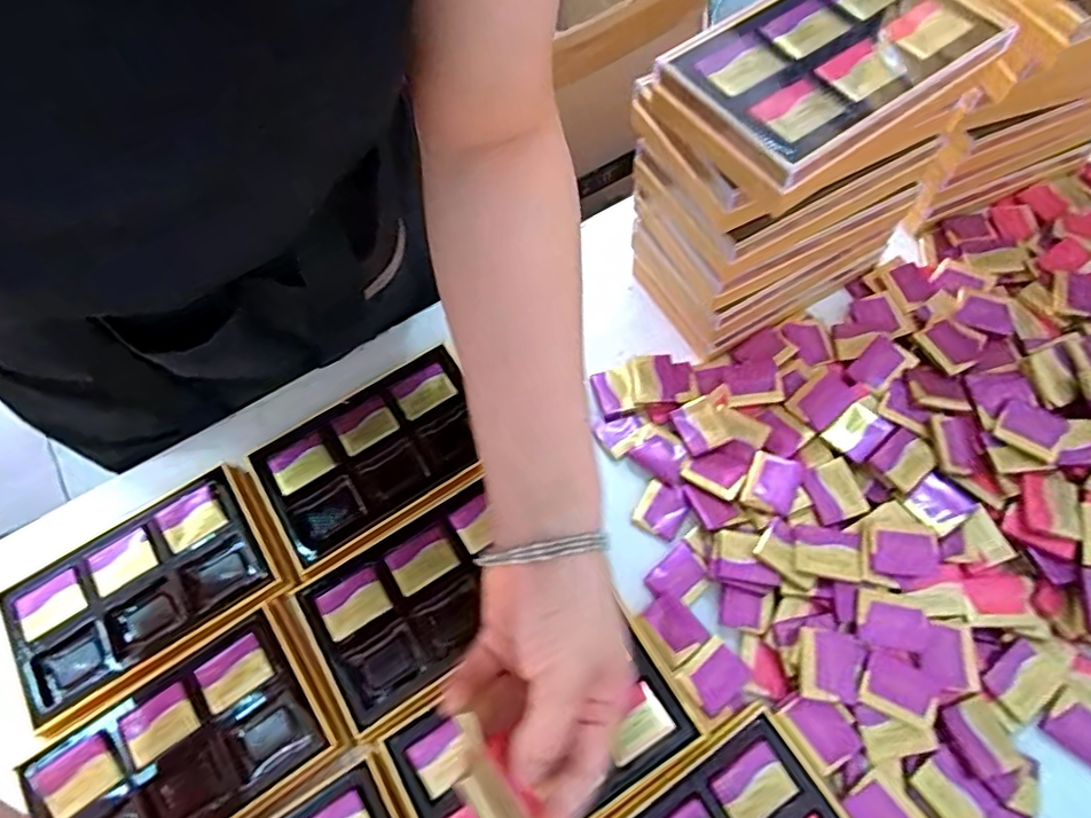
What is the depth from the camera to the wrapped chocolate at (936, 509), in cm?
42.7
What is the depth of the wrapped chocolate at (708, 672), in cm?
40.4
